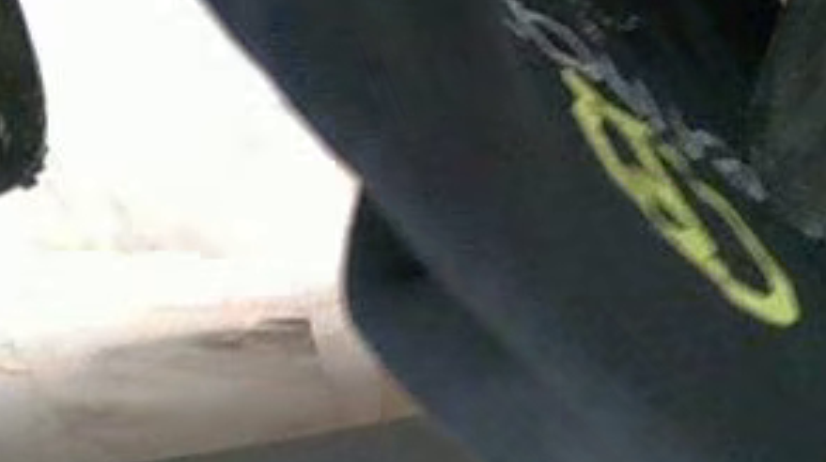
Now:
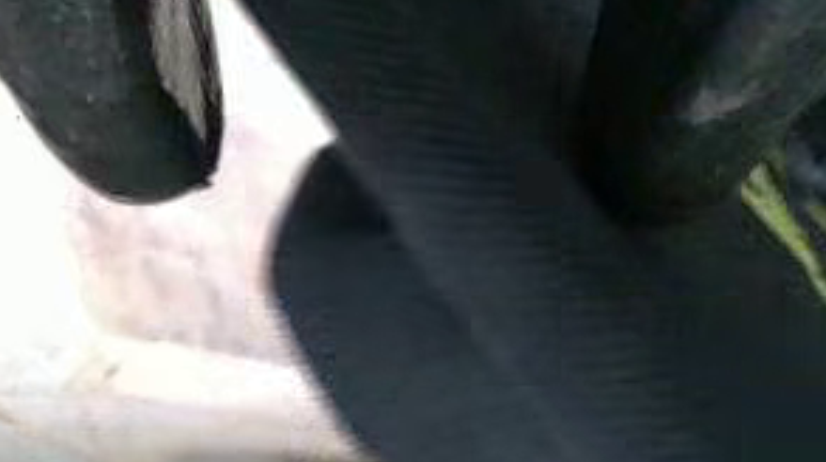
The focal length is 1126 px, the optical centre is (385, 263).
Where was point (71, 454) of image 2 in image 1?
out of view
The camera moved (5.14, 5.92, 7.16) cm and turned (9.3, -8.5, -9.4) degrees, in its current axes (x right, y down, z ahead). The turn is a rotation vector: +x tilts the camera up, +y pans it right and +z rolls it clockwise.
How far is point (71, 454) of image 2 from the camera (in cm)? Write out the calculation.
Match in image 1: out of view, so can't triangulate
Depth ≈ 109.0 cm
